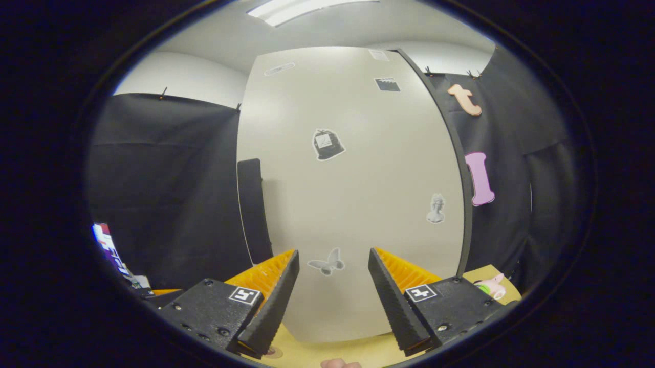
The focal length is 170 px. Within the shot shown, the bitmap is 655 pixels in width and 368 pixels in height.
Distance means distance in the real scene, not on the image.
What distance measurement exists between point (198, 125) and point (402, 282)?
3.213 feet

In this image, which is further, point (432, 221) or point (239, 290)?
point (432, 221)

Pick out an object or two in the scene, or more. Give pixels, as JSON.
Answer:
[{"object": "door", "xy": [358, 194]}, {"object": "handle", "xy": [253, 209]}]

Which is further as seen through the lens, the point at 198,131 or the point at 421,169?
the point at 198,131

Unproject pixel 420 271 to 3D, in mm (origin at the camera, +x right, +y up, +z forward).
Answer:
(67, -69, 91)

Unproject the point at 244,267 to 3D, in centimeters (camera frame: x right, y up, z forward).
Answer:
(-39.2, -41.9, 60.7)

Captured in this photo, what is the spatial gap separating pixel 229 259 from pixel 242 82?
141.7 centimetres

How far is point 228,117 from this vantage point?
75.5 centimetres

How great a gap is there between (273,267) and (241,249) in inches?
26.62

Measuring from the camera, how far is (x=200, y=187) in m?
0.55

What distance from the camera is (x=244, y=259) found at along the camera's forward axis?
0.62 meters

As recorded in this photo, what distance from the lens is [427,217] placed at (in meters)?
0.25

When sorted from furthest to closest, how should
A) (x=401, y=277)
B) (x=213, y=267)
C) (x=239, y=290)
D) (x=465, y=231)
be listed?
(x=213, y=267) > (x=465, y=231) > (x=401, y=277) > (x=239, y=290)

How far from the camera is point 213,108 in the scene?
0.66 metres

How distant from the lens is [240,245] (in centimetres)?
63.7

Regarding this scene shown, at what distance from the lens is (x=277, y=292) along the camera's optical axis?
82mm

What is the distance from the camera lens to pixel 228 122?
74.8 cm

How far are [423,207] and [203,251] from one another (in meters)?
0.75
